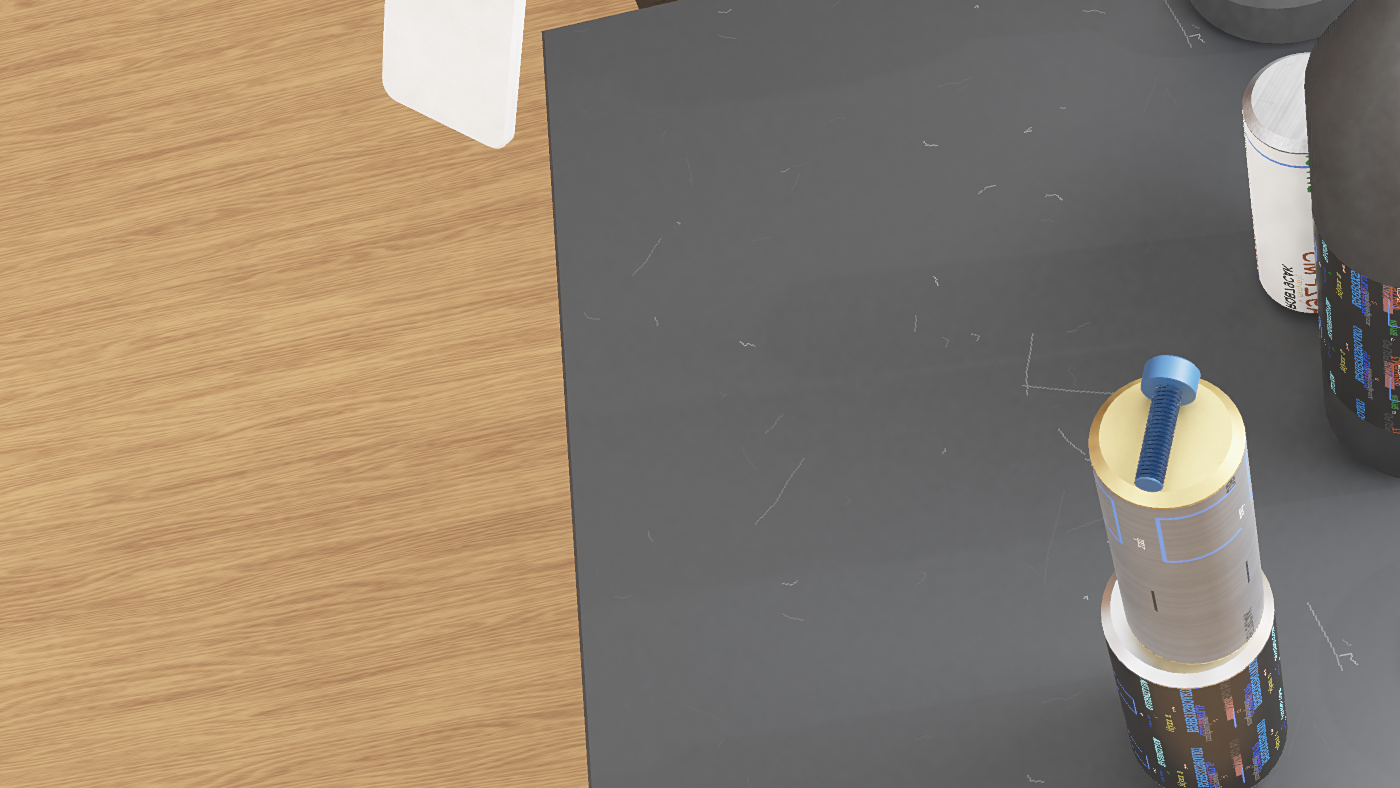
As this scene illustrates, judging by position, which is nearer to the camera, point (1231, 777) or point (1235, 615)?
point (1235, 615)

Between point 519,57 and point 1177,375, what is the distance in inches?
14.31

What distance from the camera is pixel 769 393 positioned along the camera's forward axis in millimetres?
1214

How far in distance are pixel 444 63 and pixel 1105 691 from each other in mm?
397

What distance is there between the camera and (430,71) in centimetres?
111.4

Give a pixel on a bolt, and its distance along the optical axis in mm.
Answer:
(1166,399), 851 mm

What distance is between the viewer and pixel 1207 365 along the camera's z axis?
116.5 centimetres

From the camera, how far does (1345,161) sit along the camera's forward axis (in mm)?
934

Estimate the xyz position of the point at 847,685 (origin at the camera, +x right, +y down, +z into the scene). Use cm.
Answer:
(6.6, 13.0, 112.5)

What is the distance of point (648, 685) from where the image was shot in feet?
3.770

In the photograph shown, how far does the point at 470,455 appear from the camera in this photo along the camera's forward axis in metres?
2.137

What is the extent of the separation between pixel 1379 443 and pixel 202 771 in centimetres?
120.9

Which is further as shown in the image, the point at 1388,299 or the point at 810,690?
the point at 810,690

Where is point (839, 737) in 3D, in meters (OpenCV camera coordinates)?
(0.061, 0.151, 1.113)

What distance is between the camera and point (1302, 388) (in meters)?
1.147

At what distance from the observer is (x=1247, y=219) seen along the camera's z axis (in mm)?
1200

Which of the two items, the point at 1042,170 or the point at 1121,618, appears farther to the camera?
the point at 1042,170

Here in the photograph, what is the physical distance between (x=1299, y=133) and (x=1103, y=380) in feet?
0.551
